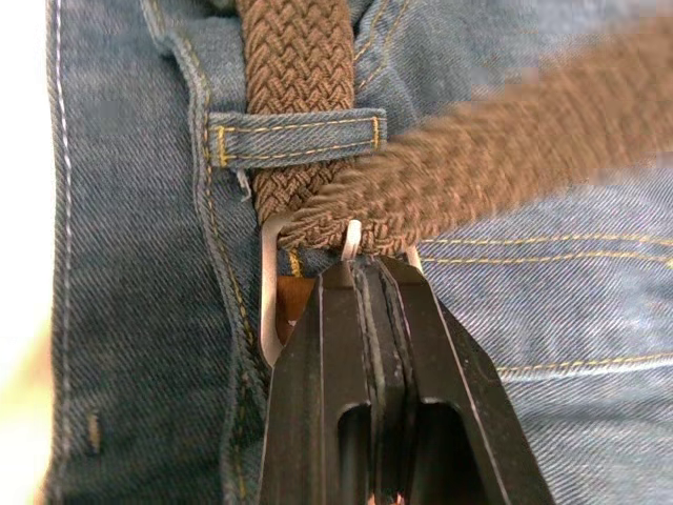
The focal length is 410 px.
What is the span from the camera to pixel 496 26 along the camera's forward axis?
155 millimetres

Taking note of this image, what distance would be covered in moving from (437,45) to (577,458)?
0.133 m

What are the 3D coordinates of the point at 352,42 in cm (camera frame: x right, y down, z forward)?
(0.5, -5.5, 10.9)

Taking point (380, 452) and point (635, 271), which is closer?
point (380, 452)

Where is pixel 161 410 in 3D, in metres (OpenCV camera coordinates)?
(-0.038, 0.035, 0.092)

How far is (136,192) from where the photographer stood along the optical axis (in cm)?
10.2

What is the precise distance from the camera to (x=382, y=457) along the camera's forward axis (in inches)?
2.42

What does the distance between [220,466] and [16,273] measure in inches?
2.47

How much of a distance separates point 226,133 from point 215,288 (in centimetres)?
3.7

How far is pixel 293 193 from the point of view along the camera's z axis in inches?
4.05

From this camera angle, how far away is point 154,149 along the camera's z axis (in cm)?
10.3

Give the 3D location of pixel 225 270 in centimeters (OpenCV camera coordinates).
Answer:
(-2.5, 0.4, 9.7)

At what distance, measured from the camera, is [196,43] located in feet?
0.332

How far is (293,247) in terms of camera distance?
0.327 feet

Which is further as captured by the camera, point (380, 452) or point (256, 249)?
point (256, 249)

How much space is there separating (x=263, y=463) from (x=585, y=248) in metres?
0.122

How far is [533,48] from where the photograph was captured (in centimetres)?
15.4

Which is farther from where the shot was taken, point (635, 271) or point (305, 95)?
point (635, 271)

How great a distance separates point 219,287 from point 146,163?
36 mm

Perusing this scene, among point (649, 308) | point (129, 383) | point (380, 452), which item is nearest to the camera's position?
point (380, 452)

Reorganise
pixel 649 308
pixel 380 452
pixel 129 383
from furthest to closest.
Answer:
pixel 649 308 → pixel 129 383 → pixel 380 452

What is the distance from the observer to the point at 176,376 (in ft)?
0.310

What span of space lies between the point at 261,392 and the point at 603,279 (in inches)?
4.33
